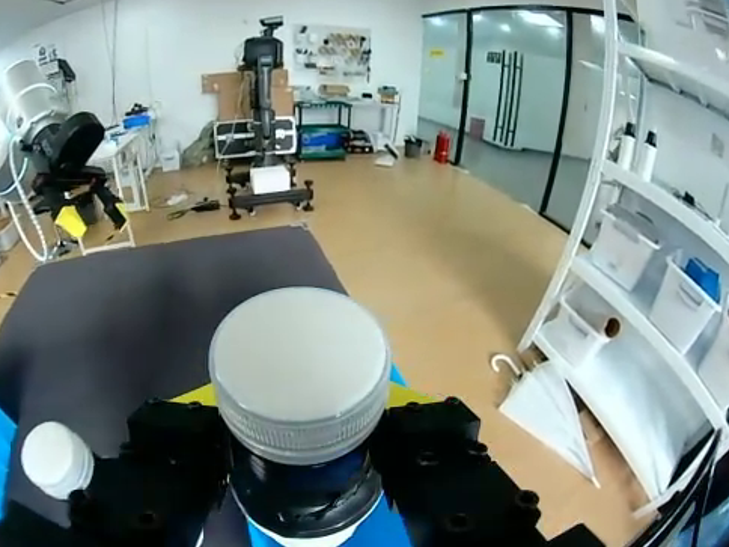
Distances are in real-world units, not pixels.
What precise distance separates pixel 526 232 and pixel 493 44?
2.365 meters

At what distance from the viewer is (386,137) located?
4.390 m

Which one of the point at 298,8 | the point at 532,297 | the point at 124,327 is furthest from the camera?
the point at 298,8

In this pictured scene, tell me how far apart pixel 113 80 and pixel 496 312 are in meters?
4.732

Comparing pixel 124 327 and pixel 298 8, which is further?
pixel 298 8

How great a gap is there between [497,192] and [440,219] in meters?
1.370

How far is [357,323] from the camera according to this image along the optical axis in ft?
0.264

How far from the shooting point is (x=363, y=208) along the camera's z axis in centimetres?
272.3

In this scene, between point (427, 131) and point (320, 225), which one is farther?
point (427, 131)

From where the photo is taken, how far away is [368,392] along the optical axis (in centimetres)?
6.7

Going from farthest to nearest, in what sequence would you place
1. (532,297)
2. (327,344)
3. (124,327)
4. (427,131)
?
(427,131), (532,297), (124,327), (327,344)

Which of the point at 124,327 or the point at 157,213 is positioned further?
the point at 157,213

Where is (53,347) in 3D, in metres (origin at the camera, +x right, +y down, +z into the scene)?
(-0.476, 0.124, 0.307)

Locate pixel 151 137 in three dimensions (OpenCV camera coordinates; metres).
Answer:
(-2.571, -1.690, 3.021)

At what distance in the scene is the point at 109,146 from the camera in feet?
4.925

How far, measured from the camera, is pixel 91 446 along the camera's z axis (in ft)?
0.734

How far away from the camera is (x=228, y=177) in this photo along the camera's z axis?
2658 millimetres

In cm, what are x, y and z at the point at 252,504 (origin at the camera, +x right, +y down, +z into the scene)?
(-3.2, 7.5, 7.8)

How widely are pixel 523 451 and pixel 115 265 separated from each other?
1467mm

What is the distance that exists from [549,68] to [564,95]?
347 millimetres

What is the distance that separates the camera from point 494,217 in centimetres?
289.7

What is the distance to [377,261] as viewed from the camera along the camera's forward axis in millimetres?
2079

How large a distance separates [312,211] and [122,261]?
2120 mm
